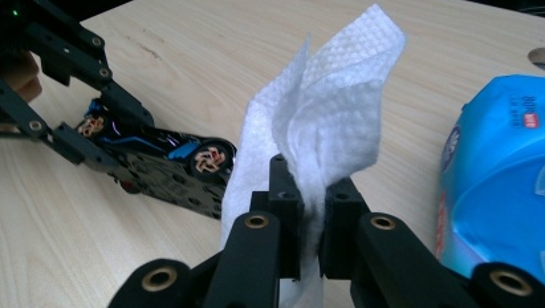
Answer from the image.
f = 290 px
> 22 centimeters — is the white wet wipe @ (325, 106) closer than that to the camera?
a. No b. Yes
b
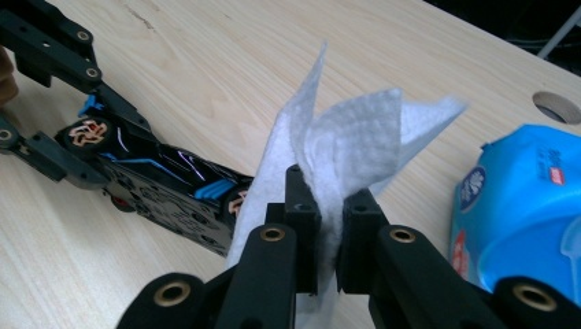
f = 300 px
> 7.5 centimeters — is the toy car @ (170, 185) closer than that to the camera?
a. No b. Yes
a
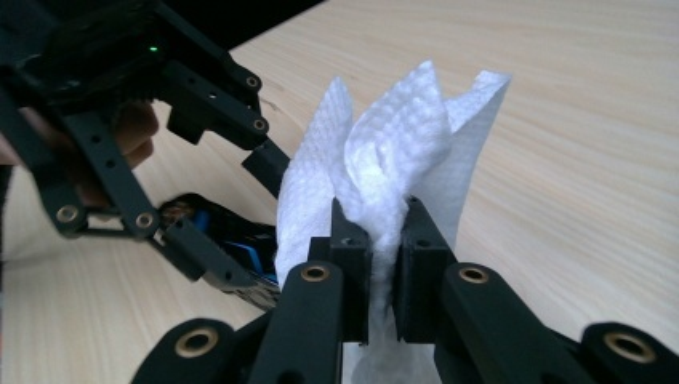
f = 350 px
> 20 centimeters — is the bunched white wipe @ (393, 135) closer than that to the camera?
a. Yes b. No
a
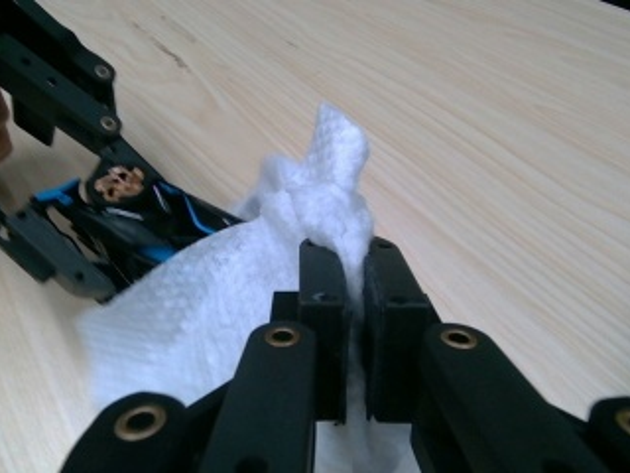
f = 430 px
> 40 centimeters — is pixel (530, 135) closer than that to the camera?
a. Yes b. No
a
